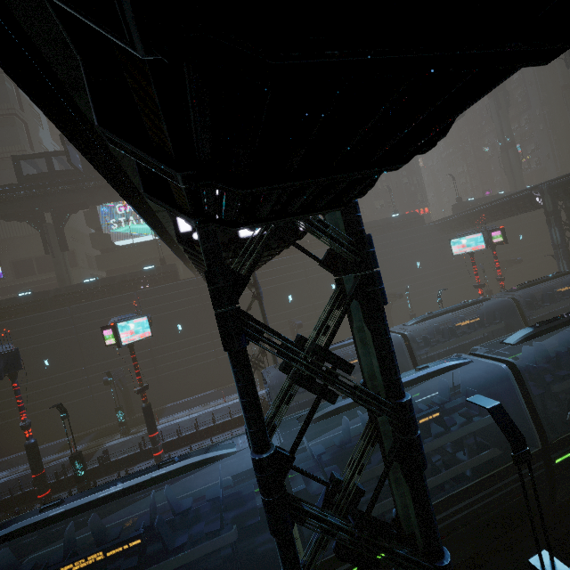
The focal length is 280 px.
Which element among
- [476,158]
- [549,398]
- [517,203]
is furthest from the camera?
[476,158]

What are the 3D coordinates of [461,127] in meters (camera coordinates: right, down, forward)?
(44.51, -39.57, 71.75)

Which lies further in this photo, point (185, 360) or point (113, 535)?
point (185, 360)

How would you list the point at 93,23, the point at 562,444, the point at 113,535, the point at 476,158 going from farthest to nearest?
the point at 476,158
the point at 562,444
the point at 113,535
the point at 93,23

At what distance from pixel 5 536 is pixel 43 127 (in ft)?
203

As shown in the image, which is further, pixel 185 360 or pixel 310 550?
pixel 185 360

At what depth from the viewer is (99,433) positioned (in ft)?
84.6

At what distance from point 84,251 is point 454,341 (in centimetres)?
4976

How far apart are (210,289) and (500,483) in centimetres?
1055

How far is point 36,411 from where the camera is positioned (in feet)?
86.6

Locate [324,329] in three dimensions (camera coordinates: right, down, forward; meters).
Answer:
(0.82, 0.91, 5.89)

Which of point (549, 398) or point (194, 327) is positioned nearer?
point (549, 398)

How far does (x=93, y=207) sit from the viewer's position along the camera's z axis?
39.1m

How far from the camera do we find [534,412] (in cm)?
925

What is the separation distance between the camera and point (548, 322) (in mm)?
10984

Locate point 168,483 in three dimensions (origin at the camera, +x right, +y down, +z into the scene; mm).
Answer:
(-6363, 10848, 15602)

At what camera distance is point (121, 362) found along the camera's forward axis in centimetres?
2819

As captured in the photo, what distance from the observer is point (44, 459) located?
75.9 ft

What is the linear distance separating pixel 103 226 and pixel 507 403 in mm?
43983

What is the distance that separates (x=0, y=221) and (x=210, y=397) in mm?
39095

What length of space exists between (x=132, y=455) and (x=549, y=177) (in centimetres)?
8182

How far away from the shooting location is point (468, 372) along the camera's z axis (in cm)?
1091

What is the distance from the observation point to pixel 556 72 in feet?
190
